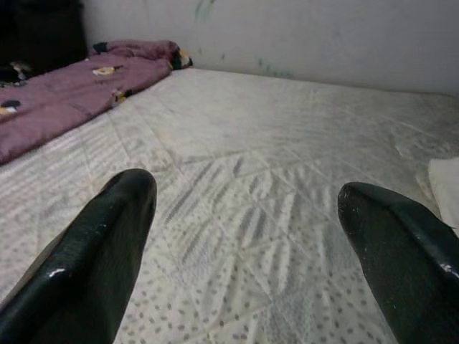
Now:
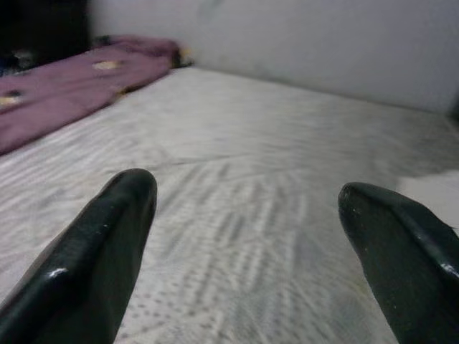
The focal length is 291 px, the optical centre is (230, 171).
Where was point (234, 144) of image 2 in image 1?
[245, 139]
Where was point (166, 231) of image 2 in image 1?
[183, 234]
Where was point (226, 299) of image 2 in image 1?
[258, 305]
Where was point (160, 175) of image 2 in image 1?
[169, 175]
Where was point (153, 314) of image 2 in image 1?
[177, 327]
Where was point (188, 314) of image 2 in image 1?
[217, 324]
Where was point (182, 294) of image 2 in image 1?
[207, 302]
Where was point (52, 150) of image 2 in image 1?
[54, 157]
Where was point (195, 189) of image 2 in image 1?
[209, 187]
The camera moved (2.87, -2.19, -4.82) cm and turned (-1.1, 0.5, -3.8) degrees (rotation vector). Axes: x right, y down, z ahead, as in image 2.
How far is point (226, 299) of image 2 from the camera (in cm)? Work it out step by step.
Same point in image 1: (258, 305)
Lens distortion: small
Corrected for the turn = (258, 305) rotated by (1.1, -0.5, 3.8) degrees = (247, 300)
Shift in x = 247 - 226 = 21 px
Pixels from centre = 247 - 230 = 17 px
Depth = (focal length * move right - pixels from centre * move ahead) / shift = (291 * 2.87 - 17 * (-4.82)) / 21 = (835.17 - (-81.94)) / 21 = 917.11 / 21 = 43.7 cm
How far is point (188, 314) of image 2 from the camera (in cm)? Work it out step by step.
Same point in image 1: (217, 324)
Lens distortion: small
Corrected for the turn = (217, 324) rotated by (1.1, -0.5, 3.8) degrees = (205, 316)
Shift in x = 205 - 188 = 17 px
Pixels from centre = 205 - 230 = -25 px
Depth = (focal length * move right - pixels from centre * move ahead) / shift = (291 * 2.87 - (-25) * (-4.82)) / 17 = (835.17 - 120.5) / 17 = 714.67 / 17 = 42.0 cm
